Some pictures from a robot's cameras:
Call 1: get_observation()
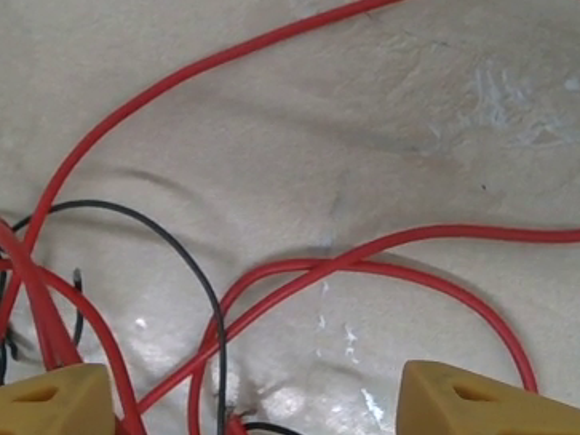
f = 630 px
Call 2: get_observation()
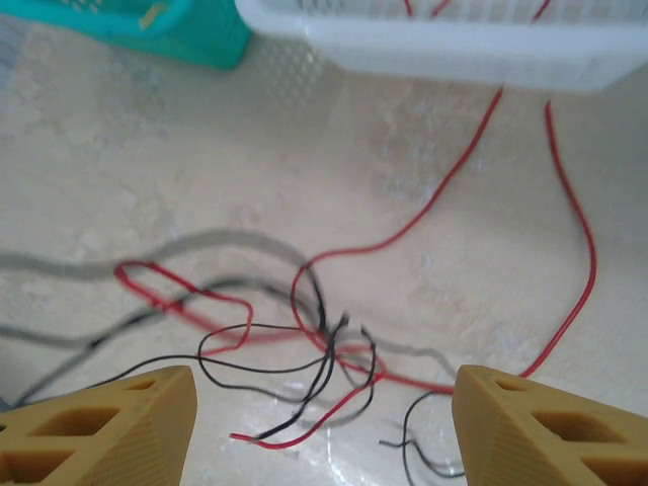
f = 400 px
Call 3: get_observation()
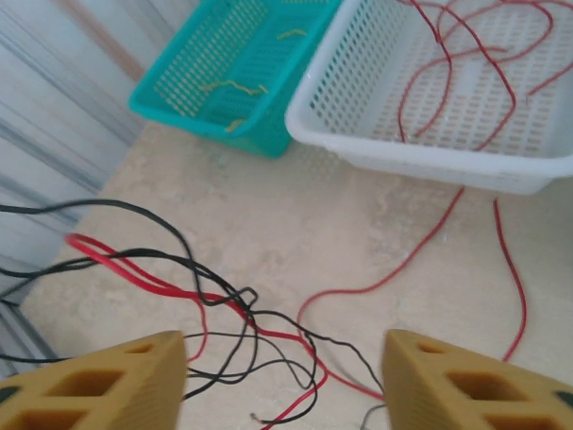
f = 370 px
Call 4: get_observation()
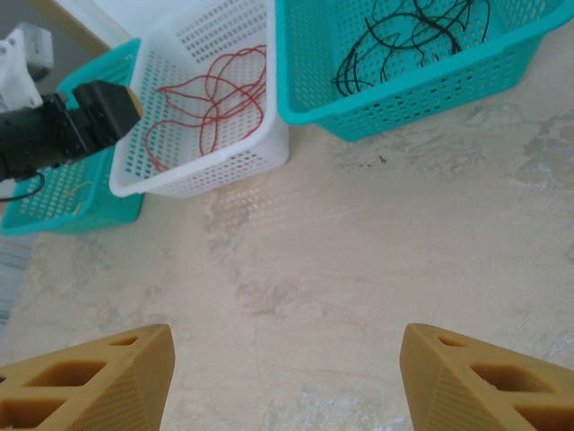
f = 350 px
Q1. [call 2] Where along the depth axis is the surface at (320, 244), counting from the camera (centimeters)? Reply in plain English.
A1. The camera is 30.8 cm from the surface at (320, 244).

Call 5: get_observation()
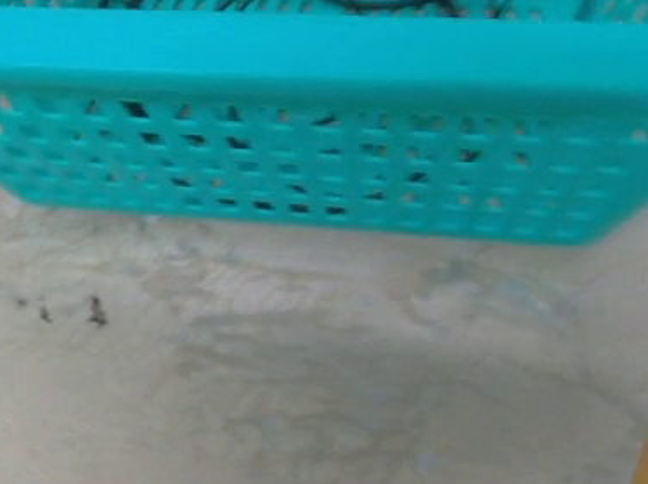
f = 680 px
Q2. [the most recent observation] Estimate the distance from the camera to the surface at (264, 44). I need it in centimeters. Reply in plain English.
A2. Around 11.1 cm.

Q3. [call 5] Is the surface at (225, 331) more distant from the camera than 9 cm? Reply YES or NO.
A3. YES.

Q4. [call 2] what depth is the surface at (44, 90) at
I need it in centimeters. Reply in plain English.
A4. Maybe 46.2 cm.

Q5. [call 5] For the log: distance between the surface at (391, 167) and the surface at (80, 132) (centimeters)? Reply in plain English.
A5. Just about 7.5 cm.

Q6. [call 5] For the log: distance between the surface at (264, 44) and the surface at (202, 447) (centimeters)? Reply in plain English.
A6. My estimate is 11.3 cm.

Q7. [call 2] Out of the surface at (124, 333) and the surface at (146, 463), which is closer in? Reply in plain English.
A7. The surface at (146, 463) is in front.

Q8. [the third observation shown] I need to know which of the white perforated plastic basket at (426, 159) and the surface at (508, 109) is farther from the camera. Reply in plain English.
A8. The surface at (508, 109) is farther.

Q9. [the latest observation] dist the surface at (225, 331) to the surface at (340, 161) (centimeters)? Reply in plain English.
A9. Close to 6.6 cm.

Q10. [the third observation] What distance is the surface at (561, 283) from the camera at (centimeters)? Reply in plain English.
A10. Its depth is about 30.3 cm.

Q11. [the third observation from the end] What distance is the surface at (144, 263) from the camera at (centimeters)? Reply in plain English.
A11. 52.3 cm, roughly.

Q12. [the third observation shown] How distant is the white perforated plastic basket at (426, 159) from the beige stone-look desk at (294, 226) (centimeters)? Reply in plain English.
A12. 19.1 cm

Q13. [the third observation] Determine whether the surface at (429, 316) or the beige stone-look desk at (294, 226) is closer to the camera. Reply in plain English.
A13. The surface at (429, 316) is nearer the lens.

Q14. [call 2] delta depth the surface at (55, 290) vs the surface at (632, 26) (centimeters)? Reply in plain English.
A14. Looks like 22.9 cm.

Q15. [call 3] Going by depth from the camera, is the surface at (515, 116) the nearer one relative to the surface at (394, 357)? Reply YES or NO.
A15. NO.

